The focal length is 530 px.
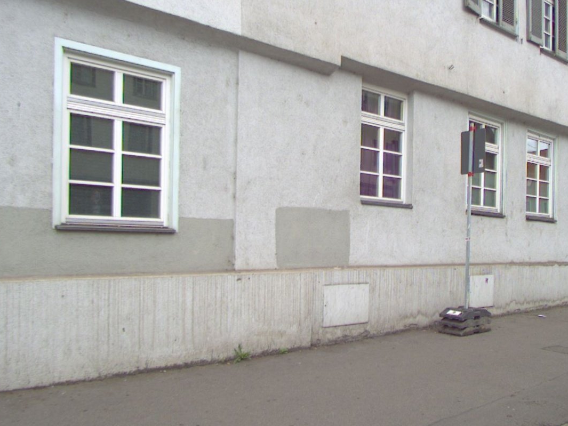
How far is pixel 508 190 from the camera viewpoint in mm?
9555

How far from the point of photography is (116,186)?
542 centimetres

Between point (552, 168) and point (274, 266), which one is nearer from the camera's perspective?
point (274, 266)

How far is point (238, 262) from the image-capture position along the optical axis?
6103mm

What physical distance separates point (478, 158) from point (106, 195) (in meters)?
5.21

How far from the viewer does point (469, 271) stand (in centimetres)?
774

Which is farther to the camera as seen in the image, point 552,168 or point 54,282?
point 552,168

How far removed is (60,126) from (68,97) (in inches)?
11.2

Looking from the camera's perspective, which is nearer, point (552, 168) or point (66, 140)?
point (66, 140)

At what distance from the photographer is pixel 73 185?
5225mm

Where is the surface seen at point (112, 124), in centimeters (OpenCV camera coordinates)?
(-169, -84, 543)

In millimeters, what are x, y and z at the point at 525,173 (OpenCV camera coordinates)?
(4573, -720, 9825)

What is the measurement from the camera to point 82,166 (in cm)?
525

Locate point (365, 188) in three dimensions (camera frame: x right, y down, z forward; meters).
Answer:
(1.21, -0.35, 7.88)

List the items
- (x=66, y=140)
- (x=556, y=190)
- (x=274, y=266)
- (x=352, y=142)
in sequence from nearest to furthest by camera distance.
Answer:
(x=66, y=140) < (x=274, y=266) < (x=352, y=142) < (x=556, y=190)

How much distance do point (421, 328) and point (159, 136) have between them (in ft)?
15.1

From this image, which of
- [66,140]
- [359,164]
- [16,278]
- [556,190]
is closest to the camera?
[16,278]

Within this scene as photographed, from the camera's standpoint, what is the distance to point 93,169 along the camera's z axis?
5.37 metres

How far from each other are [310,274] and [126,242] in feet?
7.35

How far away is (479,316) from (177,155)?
483 centimetres

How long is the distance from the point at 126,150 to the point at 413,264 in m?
4.40

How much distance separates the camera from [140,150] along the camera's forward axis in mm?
5585

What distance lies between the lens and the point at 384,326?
7.30 m
